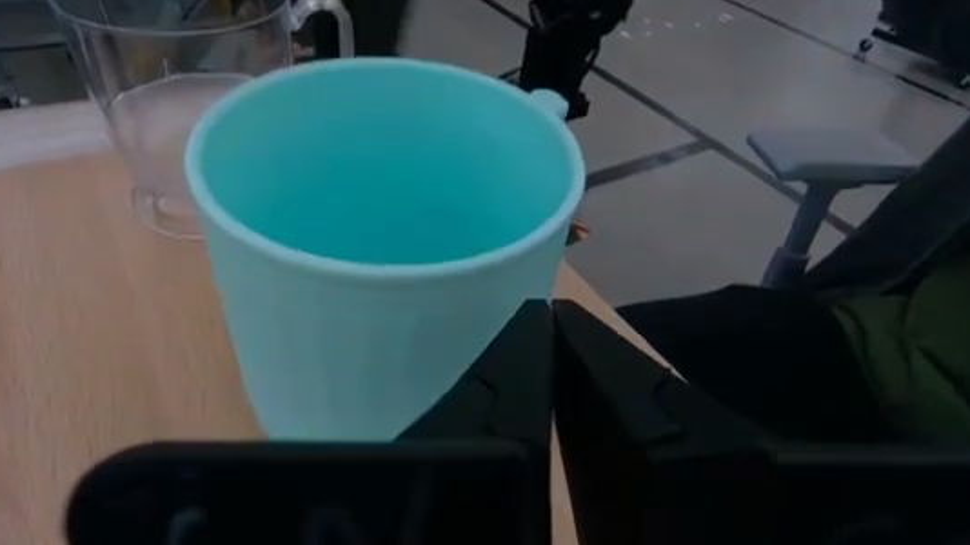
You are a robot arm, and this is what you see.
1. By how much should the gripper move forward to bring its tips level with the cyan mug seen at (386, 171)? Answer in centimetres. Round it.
Ignoring sideways offset, the cyan mug seen at (386, 171) is ahead of the fingertips along the gripper's pointing direction by 7 centimetres.
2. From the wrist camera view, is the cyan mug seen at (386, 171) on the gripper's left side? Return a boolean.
true
